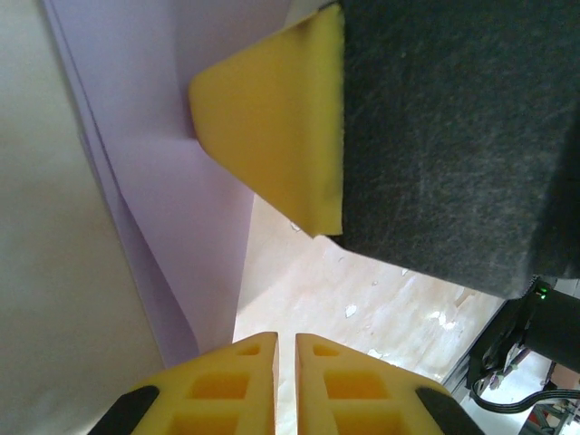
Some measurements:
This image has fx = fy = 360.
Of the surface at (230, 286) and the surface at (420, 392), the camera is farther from the surface at (230, 286).
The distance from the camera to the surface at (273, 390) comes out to 2.7 inches.
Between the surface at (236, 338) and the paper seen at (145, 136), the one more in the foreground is the paper seen at (145, 136).
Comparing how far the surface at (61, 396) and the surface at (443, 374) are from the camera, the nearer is the surface at (61, 396).
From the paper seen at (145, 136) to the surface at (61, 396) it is 2.3 inches.
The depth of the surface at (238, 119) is 2.4 inches.
